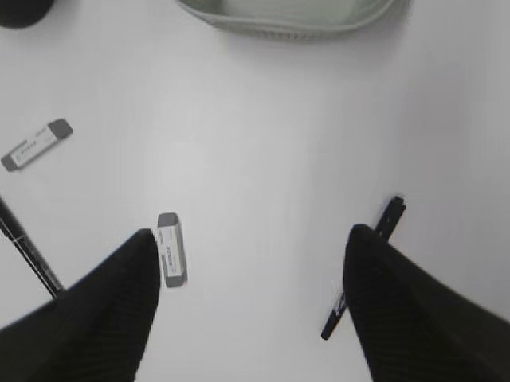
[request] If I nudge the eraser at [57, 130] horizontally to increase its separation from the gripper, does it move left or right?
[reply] left
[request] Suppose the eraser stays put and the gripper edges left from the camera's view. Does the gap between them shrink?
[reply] yes
